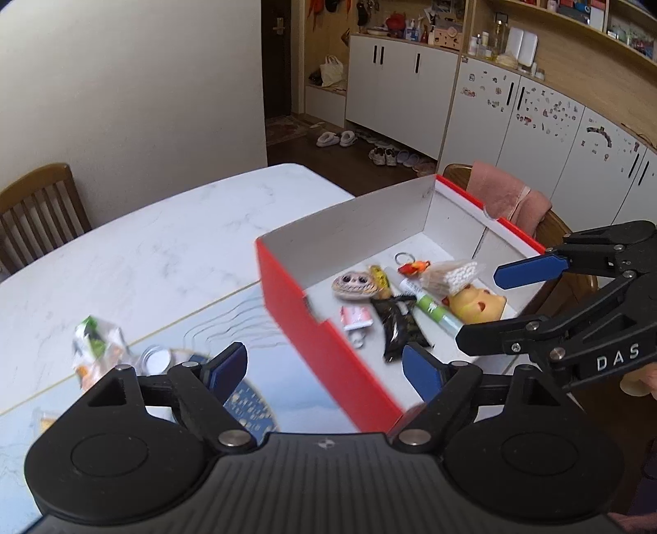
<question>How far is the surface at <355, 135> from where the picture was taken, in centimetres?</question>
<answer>~248.3 centimetres</answer>
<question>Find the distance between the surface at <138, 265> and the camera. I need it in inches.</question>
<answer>~15.8 inches</answer>
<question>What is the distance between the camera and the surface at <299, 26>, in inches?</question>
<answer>~85.1 inches</answer>
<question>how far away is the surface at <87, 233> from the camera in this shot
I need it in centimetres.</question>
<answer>~45.0 centimetres</answer>
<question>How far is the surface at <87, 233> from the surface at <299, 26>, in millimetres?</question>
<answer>~2816 millimetres</answer>
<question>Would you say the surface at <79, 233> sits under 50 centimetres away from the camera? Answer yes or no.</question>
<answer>No</answer>
